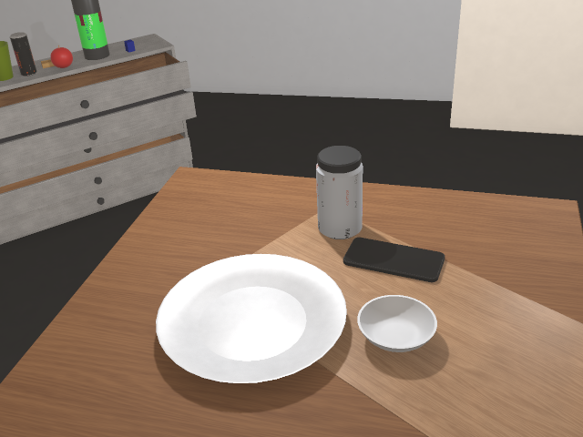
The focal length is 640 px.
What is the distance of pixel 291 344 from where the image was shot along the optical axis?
822 millimetres

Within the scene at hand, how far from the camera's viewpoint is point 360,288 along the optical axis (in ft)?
3.001

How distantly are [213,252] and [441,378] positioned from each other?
0.407 m

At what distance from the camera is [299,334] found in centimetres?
83.6

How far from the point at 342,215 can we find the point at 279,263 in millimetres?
126

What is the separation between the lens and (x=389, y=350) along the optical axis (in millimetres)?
785

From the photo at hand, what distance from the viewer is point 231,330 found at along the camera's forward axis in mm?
848

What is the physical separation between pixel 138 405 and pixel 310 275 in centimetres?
29.7

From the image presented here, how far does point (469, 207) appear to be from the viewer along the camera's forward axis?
1.076 meters

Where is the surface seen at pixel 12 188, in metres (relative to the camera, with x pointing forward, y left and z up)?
(2.342, 1.030, 0.109)

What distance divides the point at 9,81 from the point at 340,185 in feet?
5.096

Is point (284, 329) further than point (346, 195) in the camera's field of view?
No

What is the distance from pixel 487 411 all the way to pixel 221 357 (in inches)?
12.66

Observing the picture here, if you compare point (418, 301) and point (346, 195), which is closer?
point (418, 301)

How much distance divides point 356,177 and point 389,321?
22.7 centimetres

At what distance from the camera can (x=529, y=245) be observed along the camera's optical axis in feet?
3.216

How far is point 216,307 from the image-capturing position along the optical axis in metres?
0.889

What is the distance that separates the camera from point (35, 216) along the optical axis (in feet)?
7.498

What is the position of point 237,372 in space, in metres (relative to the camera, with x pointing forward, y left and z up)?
(0.772, 0.065, -0.186)

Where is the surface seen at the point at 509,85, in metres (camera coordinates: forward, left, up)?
(2.687, -0.905, 0.554)
